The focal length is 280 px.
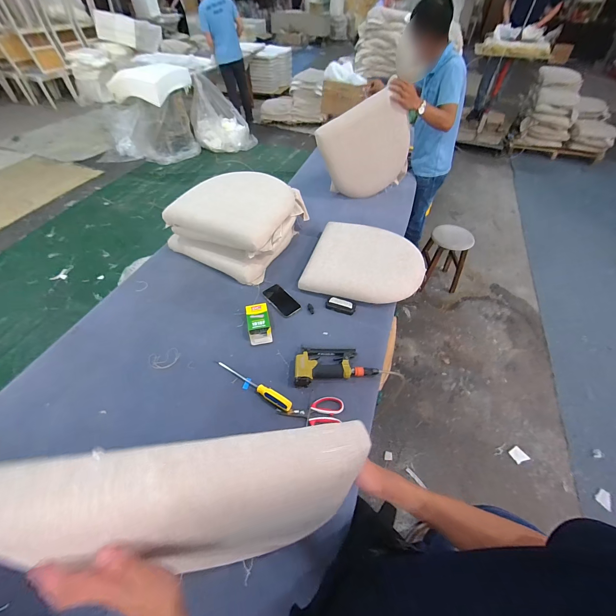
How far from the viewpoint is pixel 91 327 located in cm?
94.9

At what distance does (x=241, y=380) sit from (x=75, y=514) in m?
0.577

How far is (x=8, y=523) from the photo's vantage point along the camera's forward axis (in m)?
0.271

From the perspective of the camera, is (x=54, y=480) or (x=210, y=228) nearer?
(x=54, y=480)

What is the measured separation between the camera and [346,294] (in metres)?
1.033

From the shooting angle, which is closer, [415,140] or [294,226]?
[294,226]

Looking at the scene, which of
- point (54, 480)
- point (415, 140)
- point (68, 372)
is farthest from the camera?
point (415, 140)

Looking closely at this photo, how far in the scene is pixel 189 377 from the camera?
864 millimetres

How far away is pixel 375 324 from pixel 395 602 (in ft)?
2.359

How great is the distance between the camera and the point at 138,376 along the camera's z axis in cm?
84.9

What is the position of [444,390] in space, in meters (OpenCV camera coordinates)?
(0.770, 0.470, 1.565)

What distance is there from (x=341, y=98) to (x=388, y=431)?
7.567ft

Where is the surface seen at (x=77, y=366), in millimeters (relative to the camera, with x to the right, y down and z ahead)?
(-706, 178, 847)

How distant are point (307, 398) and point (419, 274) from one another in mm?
662

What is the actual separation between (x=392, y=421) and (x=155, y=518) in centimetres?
137.5

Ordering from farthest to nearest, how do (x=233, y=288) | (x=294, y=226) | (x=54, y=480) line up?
(x=294, y=226) > (x=233, y=288) > (x=54, y=480)

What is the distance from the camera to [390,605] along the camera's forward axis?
34.9cm

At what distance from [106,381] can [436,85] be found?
2.084m

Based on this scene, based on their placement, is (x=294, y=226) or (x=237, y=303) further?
(x=294, y=226)

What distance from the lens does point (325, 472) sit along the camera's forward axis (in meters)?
0.336

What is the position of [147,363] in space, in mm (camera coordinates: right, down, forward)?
(-507, 175, 876)

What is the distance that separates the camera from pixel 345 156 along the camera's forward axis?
145.3 cm

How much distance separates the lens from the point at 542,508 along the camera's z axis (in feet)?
3.794
